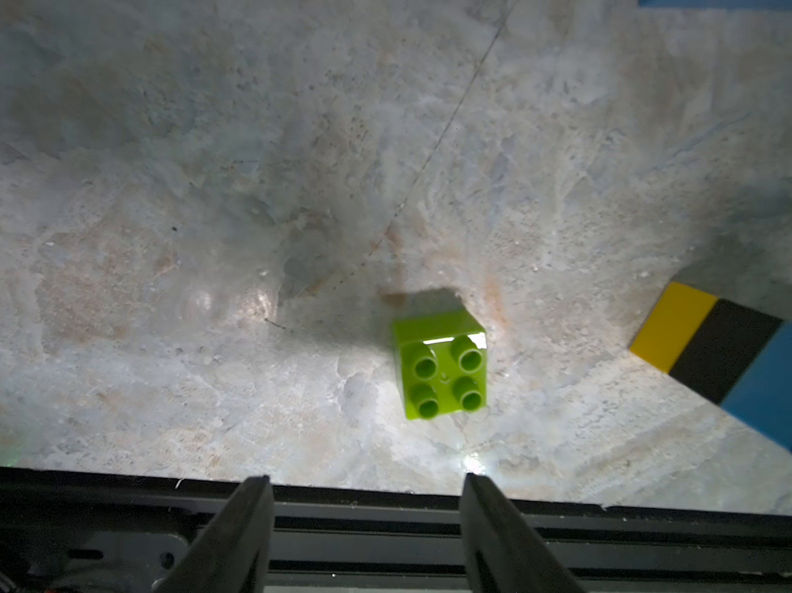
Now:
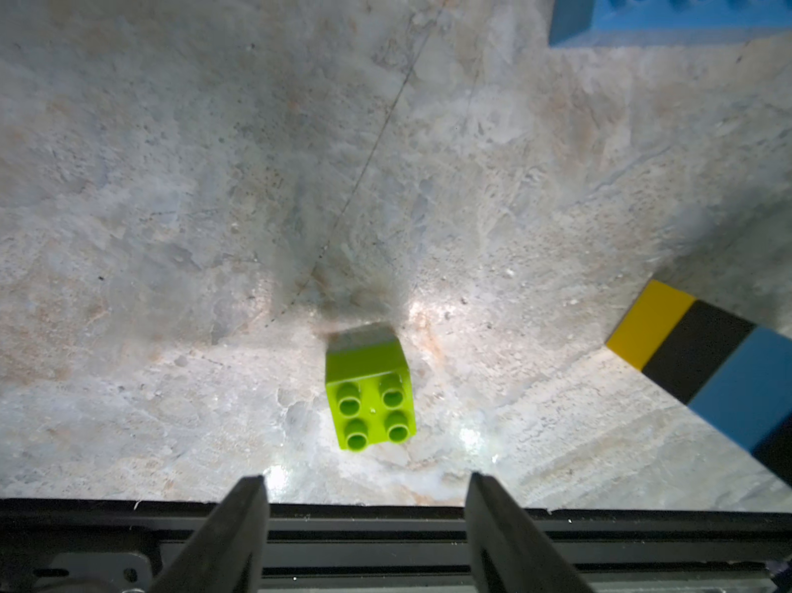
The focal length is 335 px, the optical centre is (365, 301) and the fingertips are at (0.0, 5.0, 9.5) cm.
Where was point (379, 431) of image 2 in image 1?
[449, 400]
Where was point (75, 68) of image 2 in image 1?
[178, 8]
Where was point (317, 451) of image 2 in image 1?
[371, 429]
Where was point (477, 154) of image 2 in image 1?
[560, 113]
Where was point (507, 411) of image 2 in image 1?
[569, 393]
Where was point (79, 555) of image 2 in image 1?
[116, 535]
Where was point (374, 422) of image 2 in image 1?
[444, 390]
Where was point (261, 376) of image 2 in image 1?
[323, 343]
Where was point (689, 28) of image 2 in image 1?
out of view
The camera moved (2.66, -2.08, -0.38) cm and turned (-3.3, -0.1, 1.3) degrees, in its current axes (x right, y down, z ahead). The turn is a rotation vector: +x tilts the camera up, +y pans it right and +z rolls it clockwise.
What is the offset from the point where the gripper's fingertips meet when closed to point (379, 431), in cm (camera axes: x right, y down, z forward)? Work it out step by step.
Match in image 1: (449, 400)
Lens distortion: small
Without the rotation = (449, 400) rotated by (3.3, 0.1, -1.3) degrees = (450, 377)
Parallax in x = 450 − 379 = 71 px
Pixels from centre = 450 − 365 = 85 px
Depth = (focal length × move right − pixels from centre × move ahead) / parallax = (335 × 2.66 − 85 × (-0.38)) / 71 = (891.1 − (-32.3)) / 71 = 923.4 / 71 = 13.0 cm
Right of the camera ≈ 0.6 cm
Down from the camera ≈ 4.7 cm
Offset = (right, down, depth) − fingertips = (0.6, 4.7, 13.0) − (0.0, 5.0, 9.5) = (0.6, -0.3, 3.5) cm
Is that point where the fingertips would close? no
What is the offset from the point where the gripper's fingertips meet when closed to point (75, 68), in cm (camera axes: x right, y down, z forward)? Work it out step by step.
Match in image 1: (178, 8)
Lens distortion: small
Without the rotation = (178, 8) rotated by (3.3, 0.1, -1.3) degrees = (161, -23)
Parallax in y = -23 − 68 = -91 px
Pixels from centre = -23 − 301 = -324 px
Depth = (focal length × move down − pixels from centre × move ahead) / parallax = (335 × (-2.08) − (-324) × (-0.38)) / (-91) = (-696.8 − 123.12) / (-91) = -819.92 / (-91) = 9.0 cm
Right of the camera ≈ -7.8 cm
Down from the camera ≈ -5.9 cm
Offset = (right, down, depth) − fingertips = (-7.8, -5.9, 9.0) − (0.0, 5.0, 9.5) = (-7.8, -10.9, -0.5) cm
Is that point where the fingertips would close? no
